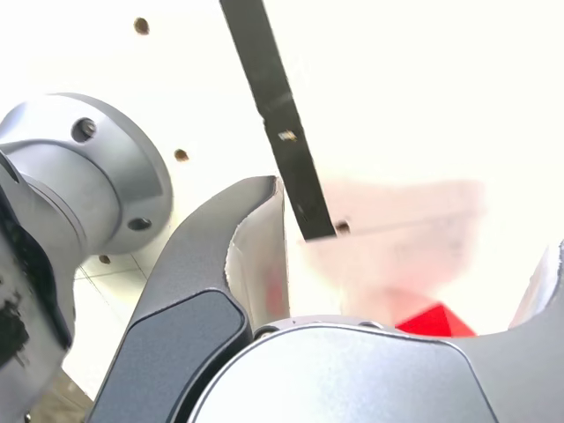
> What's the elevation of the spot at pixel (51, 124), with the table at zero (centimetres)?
Its height is 1.8 cm.
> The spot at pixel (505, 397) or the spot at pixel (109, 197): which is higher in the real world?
The spot at pixel (505, 397) is higher.
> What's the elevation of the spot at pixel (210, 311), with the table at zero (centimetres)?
Its height is 13.0 cm.
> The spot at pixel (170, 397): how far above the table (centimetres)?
It's 14.7 cm up.
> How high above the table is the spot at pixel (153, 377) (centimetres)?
It's 14.4 cm up.
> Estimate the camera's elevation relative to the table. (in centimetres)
The camera is at 17.6 cm.
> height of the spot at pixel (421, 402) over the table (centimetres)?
It's 14.6 cm up.
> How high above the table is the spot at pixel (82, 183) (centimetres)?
Its height is 3.8 cm.
